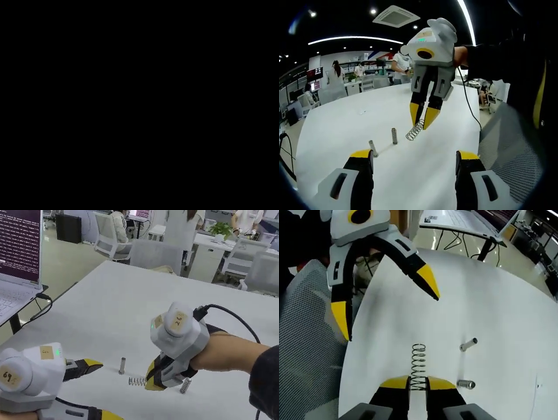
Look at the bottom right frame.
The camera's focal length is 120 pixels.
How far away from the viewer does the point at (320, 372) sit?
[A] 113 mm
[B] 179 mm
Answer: B
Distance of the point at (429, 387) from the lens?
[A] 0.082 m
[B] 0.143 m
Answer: A
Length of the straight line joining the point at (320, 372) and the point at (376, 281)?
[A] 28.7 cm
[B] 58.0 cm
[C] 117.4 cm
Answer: A
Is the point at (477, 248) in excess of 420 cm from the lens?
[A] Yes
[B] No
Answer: B
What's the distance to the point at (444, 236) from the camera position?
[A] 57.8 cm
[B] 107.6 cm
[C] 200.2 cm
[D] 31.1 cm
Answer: C
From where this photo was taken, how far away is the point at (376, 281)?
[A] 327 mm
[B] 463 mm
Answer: A
